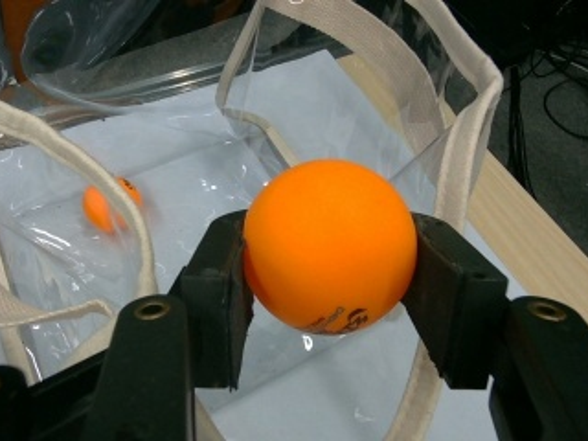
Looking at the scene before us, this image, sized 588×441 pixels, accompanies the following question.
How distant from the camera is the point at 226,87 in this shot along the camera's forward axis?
302mm

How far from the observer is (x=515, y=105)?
1.356 m

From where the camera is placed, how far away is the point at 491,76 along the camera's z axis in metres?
0.137

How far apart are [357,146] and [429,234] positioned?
0.304 m

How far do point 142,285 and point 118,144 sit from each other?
0.296 metres

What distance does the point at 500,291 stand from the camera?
7.0 cm

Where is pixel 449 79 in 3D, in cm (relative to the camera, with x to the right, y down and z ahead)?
(6.7, -6.1, 17.1)

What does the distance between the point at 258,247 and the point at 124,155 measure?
0.985ft

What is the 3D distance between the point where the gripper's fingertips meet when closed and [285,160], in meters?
0.251

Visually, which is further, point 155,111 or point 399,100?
point 155,111

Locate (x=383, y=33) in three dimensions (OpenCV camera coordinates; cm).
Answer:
(5.3, -11.1, 23.6)

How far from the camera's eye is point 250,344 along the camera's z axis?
28.4 centimetres

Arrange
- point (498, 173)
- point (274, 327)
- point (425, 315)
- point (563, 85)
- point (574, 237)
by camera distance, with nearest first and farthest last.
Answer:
1. point (425, 315)
2. point (274, 327)
3. point (498, 173)
4. point (574, 237)
5. point (563, 85)

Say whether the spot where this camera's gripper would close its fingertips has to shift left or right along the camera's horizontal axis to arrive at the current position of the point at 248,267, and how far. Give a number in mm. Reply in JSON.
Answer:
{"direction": "left", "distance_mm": 18}

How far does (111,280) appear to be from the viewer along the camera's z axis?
294mm

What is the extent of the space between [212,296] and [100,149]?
1.051 ft

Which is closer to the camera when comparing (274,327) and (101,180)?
(101,180)

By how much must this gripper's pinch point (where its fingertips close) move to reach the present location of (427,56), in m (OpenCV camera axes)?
(0.058, -0.088, 0.086)

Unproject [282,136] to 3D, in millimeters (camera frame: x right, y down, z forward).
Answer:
(-11, -77, 369)

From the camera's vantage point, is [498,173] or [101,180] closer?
[101,180]

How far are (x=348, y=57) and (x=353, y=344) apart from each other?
31.2 cm

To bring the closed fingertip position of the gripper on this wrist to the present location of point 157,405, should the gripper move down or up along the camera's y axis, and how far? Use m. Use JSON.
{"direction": "down", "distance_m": 0.016}

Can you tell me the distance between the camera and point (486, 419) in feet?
0.905

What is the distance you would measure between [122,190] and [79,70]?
0.514 feet

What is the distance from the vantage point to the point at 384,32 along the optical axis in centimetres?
23.5

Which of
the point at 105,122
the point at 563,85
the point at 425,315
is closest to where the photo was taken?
the point at 425,315

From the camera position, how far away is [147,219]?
321 millimetres
